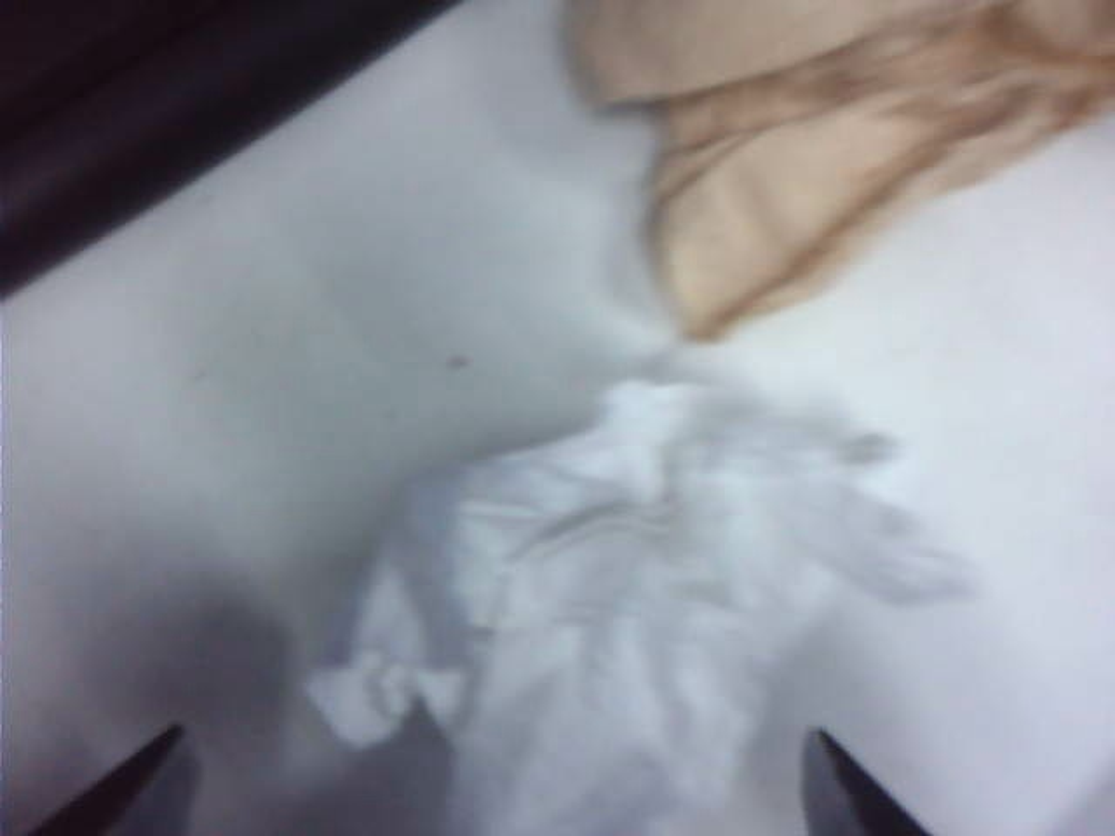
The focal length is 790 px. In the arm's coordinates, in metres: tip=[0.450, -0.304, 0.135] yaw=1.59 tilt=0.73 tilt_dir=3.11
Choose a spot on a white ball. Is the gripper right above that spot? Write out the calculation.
White ball: pixel (645, 594)
Going straight down, the gripper lands at: (503, 699)
Offset right in the image ~ 0.023 m
Offset up in the image ~ 0.018 m
Image right, in the arm's axes = (cos(yaw), sin(yaw)) = (cos(1.59), sin(1.59)) = (-0.019, 1.000)
Image up, in the arm's axes = (-sin(yaw), cos(yaw)) = (-1.000, -0.019)
Move = offset right * image right + offset up * image up = 0.023 * (-0.019, 1.000) + 0.018 * (-1.000, -0.019) = (-0.018, 0.023) m
New position = tip + move = (0.450, -0.304) + (-0.018, 0.023) = (0.432, -0.281) m
Length of the move = sqrt((-0.018)**2 + 0.023**2) = 0.029 m
Lined up (within 0.02 m)? 0.029 >= 0.02, so no
